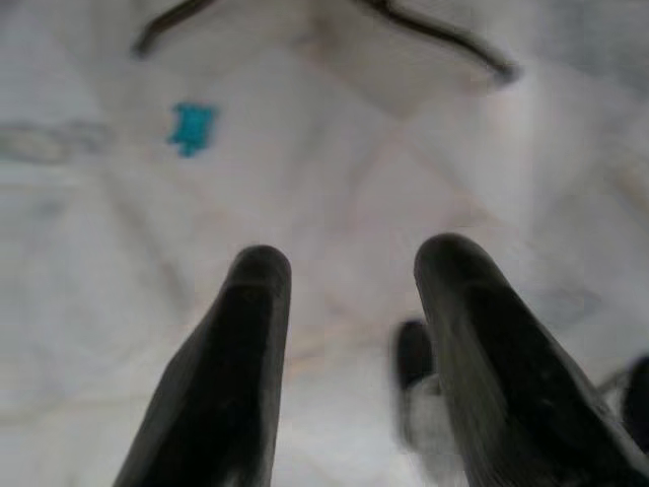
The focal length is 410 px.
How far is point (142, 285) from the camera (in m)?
0.690
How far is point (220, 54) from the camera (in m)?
0.735
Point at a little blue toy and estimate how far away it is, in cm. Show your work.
Pixel: (195, 121)
Edge pixels: (187, 156), (196, 104)
Apparent size = sqrt((196 - 187)**2 + (156 - 104)**2) = 53 px
Actual size ~ 9.2 cm
Distance = focal length * actual size / apparent size = 410 * 9.2 / 53 = 71.2 cm
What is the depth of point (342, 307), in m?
0.622
